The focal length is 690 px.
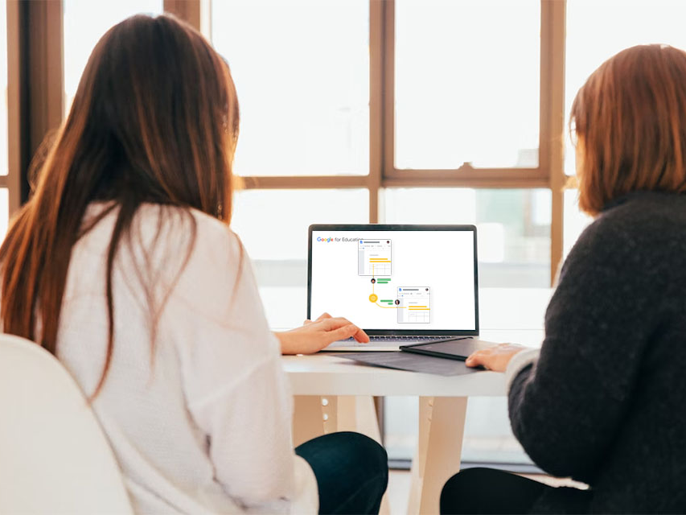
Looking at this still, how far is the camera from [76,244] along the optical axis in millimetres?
841

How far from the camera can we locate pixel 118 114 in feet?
2.95

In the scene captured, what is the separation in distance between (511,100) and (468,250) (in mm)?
1170

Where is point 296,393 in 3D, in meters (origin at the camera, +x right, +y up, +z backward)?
(-0.08, -0.24, -1.21)

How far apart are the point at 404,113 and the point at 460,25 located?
40cm

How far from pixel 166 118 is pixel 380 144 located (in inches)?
68.0

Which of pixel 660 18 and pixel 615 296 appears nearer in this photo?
pixel 615 296

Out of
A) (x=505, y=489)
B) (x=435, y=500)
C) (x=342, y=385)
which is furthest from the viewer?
(x=435, y=500)

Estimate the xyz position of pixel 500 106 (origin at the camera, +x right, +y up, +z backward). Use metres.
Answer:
(0.60, 0.58, -2.65)

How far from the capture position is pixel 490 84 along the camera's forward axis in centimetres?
265

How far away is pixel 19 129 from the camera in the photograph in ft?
8.55

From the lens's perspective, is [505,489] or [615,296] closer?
[615,296]

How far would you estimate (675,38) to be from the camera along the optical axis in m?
2.54

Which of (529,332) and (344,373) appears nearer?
(344,373)

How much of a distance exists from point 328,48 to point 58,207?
6.49 ft

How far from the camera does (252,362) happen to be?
2.71 ft

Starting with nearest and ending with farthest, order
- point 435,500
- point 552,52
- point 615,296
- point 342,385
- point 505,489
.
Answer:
point 615,296 → point 505,489 → point 342,385 → point 435,500 → point 552,52

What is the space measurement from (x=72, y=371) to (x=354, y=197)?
1.89 metres

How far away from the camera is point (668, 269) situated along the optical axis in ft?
2.62

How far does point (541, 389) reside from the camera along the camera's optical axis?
84 centimetres

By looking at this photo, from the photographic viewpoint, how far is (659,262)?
0.80 meters

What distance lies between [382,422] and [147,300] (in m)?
1.97

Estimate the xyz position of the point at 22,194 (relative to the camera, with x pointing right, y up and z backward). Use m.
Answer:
(-1.21, 0.24, -2.65)
